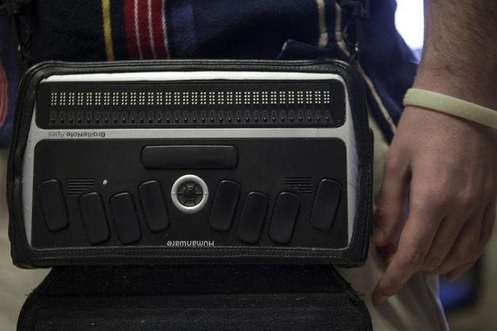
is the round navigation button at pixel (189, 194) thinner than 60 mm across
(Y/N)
Y
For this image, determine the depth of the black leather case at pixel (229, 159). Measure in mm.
Roughly 640 mm from the viewpoint.
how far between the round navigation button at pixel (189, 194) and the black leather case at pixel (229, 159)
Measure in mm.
About 38 mm.
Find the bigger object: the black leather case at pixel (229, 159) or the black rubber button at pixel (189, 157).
The black leather case, I'd say.
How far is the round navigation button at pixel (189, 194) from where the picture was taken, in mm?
Roughly 638 mm from the viewpoint.
